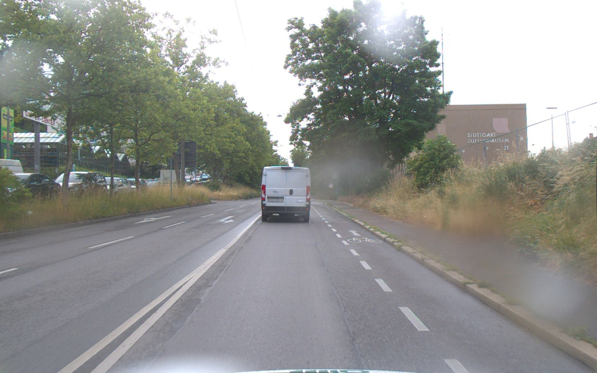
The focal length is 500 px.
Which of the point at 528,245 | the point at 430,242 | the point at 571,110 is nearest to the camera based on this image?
the point at 528,245

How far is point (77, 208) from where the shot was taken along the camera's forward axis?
792 inches

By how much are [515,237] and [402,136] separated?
35.3 meters

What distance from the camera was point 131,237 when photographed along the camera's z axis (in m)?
14.7

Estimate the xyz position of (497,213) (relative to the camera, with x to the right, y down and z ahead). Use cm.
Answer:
(457, 66, 1181)

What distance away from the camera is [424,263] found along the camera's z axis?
9945 mm

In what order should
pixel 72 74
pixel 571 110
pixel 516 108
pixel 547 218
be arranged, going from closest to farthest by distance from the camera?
pixel 547 218
pixel 571 110
pixel 72 74
pixel 516 108

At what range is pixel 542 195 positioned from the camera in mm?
13290

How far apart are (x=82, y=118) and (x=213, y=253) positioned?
1218cm

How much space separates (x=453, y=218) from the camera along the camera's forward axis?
14404 millimetres

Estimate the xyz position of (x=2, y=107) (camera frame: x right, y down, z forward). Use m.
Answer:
(-11.59, -2.80, 19.36)

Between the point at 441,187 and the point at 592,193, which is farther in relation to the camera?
the point at 441,187

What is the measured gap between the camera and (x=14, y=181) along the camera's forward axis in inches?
634

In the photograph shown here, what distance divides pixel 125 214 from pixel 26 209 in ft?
25.5

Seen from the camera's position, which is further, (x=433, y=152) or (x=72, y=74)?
(x=433, y=152)

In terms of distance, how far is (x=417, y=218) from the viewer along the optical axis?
707 inches

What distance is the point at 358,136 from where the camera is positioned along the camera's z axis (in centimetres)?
3709

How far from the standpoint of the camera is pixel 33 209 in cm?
1794

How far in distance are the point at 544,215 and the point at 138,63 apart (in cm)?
1752

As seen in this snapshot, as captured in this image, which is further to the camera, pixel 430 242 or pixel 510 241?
pixel 430 242

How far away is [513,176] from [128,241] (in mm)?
10650

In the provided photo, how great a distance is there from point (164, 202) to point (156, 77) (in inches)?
423

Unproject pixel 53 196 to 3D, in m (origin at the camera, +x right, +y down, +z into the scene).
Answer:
(-10.15, 0.52, 20.39)
